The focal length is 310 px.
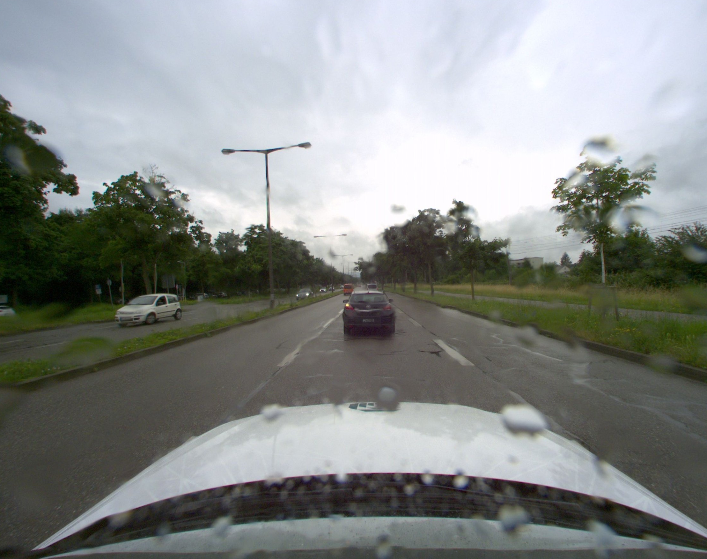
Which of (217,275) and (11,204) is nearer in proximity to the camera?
(11,204)

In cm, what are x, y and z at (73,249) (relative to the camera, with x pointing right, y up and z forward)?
(-3931, 412, 4592)

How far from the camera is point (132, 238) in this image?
79.3ft

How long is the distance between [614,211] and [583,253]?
24.6 meters

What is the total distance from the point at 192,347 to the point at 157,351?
78 cm

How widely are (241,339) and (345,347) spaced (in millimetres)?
3257

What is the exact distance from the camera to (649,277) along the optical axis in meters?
22.2

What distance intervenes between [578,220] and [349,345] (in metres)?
7.49

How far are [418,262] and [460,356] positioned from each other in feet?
130

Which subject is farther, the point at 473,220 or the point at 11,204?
the point at 473,220

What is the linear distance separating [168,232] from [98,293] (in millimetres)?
29800

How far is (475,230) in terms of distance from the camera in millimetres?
18921

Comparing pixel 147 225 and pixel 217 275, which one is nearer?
pixel 147 225

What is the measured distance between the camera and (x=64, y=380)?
5.52 m

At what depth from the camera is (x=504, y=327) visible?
34.9 ft

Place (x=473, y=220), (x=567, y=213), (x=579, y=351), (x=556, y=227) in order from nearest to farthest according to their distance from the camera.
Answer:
1. (x=579, y=351)
2. (x=567, y=213)
3. (x=556, y=227)
4. (x=473, y=220)

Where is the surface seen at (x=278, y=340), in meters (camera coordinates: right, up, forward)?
(-2.22, -1.80, 9.39)

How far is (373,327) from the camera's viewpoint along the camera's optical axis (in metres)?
8.97

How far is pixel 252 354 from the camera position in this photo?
293 inches

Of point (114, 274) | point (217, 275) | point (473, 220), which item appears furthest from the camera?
point (217, 275)

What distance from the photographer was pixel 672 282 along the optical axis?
2057cm

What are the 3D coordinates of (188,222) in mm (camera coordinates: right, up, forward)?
(-14757, 5040, 28757)

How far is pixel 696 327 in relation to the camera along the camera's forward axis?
236 inches
